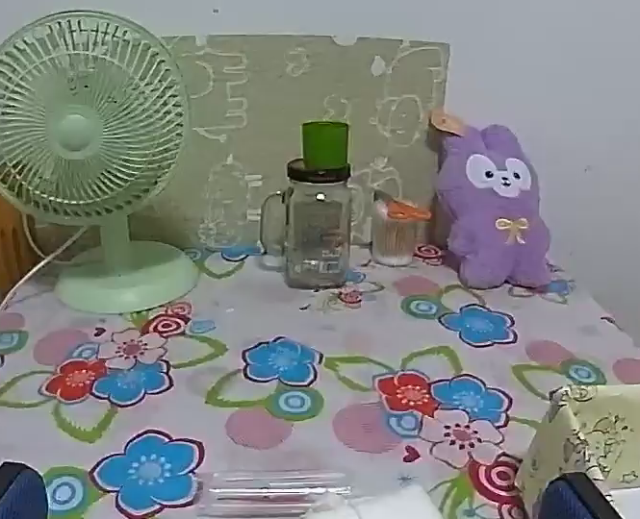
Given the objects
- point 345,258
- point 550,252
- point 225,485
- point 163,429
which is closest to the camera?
point 225,485

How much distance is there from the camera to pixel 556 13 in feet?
2.391

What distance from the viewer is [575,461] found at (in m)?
0.297

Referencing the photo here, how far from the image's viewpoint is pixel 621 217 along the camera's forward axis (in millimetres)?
859

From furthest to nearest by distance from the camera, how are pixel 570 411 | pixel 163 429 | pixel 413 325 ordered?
pixel 413 325
pixel 163 429
pixel 570 411

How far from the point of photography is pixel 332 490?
0.367 m

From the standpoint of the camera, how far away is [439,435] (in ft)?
1.471

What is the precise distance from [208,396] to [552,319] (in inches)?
15.45

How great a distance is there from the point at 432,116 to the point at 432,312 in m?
0.277

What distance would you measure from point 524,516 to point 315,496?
148mm

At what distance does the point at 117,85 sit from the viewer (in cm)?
49.6

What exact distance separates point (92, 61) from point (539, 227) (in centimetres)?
54.7

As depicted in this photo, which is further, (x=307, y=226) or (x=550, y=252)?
(x=550, y=252)

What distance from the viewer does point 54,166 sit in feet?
1.665

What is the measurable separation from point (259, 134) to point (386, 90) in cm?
17.5

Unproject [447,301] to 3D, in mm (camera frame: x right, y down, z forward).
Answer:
(145, 47, 666)

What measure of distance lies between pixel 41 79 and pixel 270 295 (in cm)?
34.4

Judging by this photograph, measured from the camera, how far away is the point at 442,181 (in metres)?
0.745

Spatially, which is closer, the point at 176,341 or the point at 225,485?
the point at 225,485

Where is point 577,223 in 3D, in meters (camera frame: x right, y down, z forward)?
(0.398, -0.060, 0.855)

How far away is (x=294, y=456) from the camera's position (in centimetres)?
42.4

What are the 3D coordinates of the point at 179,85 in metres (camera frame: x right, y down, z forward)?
(-0.130, -0.166, 0.531)

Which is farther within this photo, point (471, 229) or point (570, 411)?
point (471, 229)
